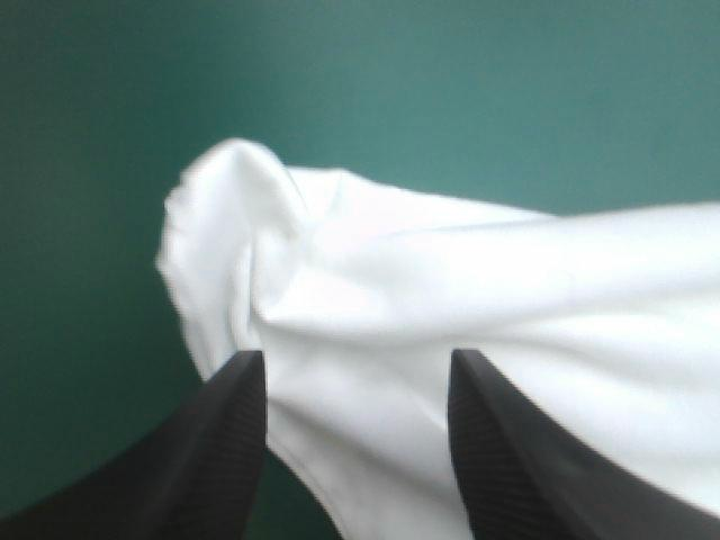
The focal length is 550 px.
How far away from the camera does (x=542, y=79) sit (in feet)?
0.585

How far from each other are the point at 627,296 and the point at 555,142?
0.168 ft

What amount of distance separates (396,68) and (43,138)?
121mm

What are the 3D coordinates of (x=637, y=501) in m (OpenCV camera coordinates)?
(0.033, 0.031, 0.066)

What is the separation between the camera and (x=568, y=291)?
0.162 meters

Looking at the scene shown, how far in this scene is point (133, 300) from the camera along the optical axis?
179mm

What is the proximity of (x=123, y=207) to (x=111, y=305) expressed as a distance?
0.105 ft

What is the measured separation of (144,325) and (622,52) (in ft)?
0.572

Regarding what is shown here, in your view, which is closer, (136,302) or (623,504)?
(623,504)

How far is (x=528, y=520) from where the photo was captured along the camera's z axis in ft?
0.237

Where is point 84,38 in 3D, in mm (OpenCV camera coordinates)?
(-94, -71, 194)

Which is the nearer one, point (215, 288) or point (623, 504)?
point (623, 504)

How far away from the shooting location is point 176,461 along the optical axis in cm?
7.5

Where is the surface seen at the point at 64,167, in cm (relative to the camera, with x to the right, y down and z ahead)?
(-9.7, -2.5, 18.7)

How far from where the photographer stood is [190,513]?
0.232 ft

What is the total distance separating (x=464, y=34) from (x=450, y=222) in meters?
0.063

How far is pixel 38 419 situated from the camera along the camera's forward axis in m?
0.176

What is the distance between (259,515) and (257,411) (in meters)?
0.077

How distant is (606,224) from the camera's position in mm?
168

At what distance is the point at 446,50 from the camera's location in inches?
7.20

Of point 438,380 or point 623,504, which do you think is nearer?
point 623,504
